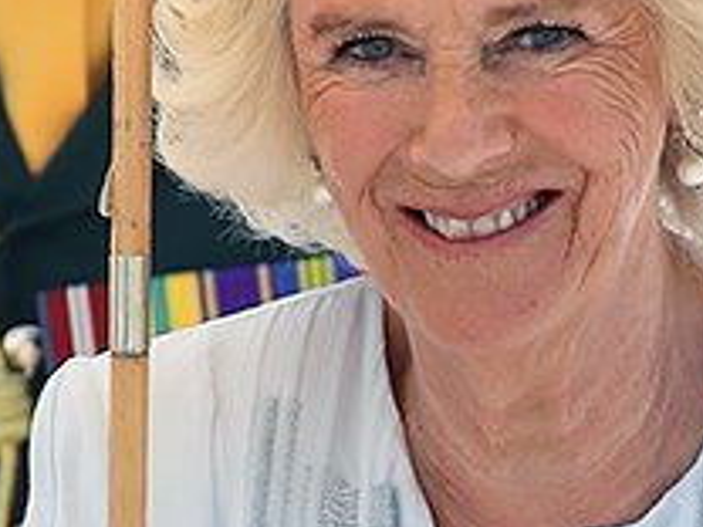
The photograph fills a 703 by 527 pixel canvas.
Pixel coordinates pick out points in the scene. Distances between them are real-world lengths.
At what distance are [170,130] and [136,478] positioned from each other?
24.5 inches

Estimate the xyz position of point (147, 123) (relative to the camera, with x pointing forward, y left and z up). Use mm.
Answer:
(5903, 132, 90)

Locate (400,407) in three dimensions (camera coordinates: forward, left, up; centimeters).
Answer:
(644, -3, -10)

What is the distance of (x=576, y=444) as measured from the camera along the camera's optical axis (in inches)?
248

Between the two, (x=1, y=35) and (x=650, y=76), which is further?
(x=1, y=35)

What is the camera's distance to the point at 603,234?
6.08 metres

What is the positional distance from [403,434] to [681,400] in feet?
0.65

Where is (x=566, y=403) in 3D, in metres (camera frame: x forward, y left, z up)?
(6.27, -0.15, -0.10)

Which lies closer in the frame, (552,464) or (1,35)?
(552,464)

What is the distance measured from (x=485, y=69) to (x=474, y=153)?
7cm

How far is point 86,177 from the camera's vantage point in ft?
27.2

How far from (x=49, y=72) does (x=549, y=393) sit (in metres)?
2.24

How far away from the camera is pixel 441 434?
6.37 metres

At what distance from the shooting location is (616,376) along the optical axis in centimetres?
631

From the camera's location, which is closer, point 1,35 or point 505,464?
point 505,464

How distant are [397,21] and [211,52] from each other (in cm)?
37

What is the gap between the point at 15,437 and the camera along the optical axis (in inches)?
328

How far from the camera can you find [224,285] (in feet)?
27.2

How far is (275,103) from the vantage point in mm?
6291

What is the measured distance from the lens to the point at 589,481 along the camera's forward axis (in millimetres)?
6319

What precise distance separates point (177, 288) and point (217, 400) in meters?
1.86
